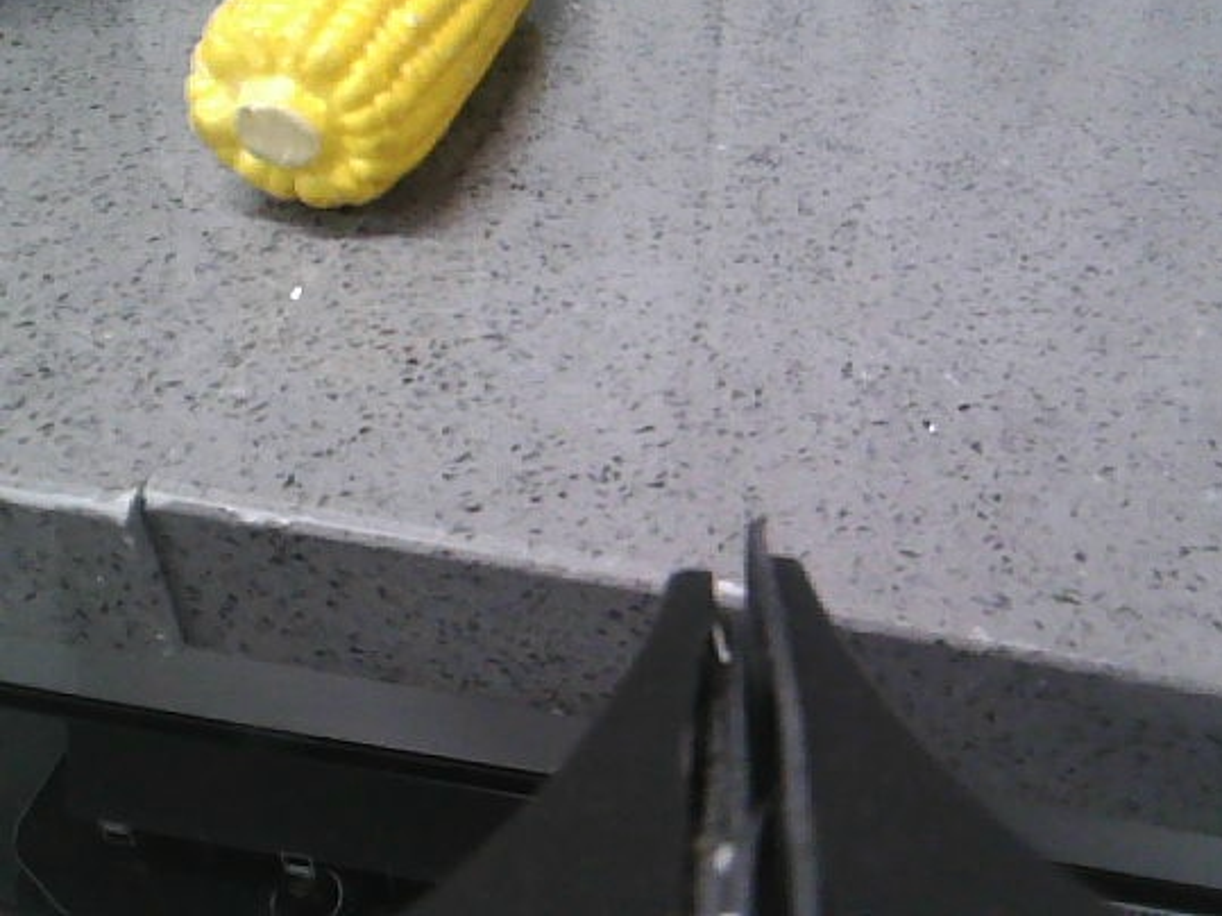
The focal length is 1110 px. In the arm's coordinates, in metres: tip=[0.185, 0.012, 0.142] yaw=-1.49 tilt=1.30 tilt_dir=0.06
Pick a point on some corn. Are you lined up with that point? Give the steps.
Corn: at (334, 66)
Where the gripper would land, going straight down: (725, 870)
Offset right in the picture ≈ -0.081 m
Offset up in the picture ≈ 0.141 m
Picture right, in the arm's axes = (cos(yaw), sin(yaw)) = (cos(-1.49), sin(-1.49)) = (0.081, -0.997)
Picture up, in the arm's axes = (-sin(yaw), cos(yaw)) = (0.997, 0.081)
Move = offset right × picture right + offset up × picture up = -0.081 × (0.081, -0.997) + 0.141 × (0.997, 0.081) = (0.134, 0.092) m
Target = tip + move = (0.185, 0.012) + (0.134, 0.092) = (0.319, 0.104) m
Length of the move = √(0.134² + 0.092²) = 0.163 m
Lined up (within 0.02 m)? 0.163 ≥ 0.02, so no
